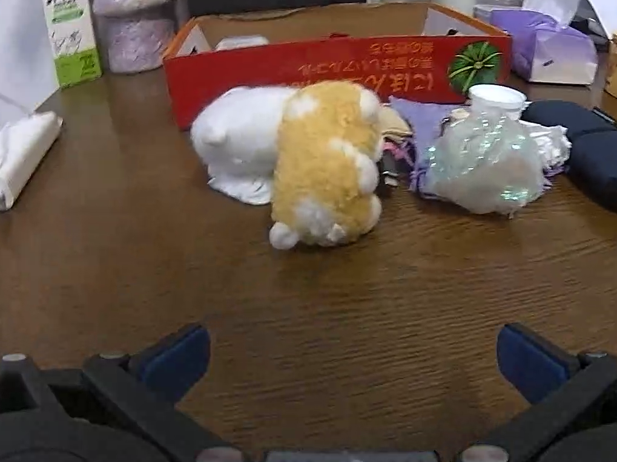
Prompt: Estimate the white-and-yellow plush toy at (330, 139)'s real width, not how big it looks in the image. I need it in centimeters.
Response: Approximately 5.1 cm

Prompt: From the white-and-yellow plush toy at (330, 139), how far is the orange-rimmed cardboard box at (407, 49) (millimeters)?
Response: Approximately 200 mm

